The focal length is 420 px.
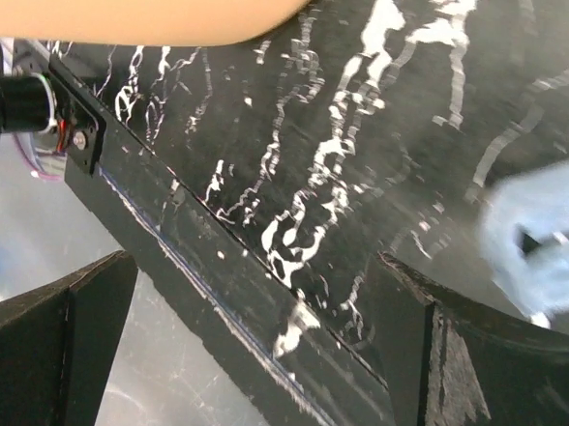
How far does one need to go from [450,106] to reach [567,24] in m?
0.06

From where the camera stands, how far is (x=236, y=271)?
1.116ft

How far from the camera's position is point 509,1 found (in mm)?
191

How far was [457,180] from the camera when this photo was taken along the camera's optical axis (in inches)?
8.71

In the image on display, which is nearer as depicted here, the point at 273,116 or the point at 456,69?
the point at 456,69

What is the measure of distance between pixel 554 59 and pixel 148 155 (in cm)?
31.2

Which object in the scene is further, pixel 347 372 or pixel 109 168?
pixel 109 168

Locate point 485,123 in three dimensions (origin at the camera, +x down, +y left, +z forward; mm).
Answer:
(-44, -98, 207)

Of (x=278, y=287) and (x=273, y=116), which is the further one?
(x=278, y=287)

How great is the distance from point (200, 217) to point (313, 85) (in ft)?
0.50

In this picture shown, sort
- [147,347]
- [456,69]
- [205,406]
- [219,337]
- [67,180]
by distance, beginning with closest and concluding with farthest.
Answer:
[456,69]
[219,337]
[205,406]
[147,347]
[67,180]

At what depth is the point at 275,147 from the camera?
0.29 meters

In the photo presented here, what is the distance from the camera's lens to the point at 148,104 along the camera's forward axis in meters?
0.36

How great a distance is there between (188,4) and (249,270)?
19.6 centimetres

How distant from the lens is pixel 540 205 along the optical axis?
0.18m

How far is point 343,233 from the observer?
270 mm

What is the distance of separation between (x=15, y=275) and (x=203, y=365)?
46.4 cm

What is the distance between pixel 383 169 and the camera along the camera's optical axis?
9.63 inches

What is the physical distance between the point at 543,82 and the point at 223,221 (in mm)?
231

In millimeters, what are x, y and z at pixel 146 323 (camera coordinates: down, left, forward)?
(118, 148, 443)

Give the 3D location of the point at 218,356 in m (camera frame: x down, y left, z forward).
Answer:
(0.130, 0.060, 0.377)

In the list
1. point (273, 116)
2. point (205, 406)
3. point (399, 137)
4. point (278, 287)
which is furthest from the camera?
point (205, 406)

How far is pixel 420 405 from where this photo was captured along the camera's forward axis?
10.1 cm
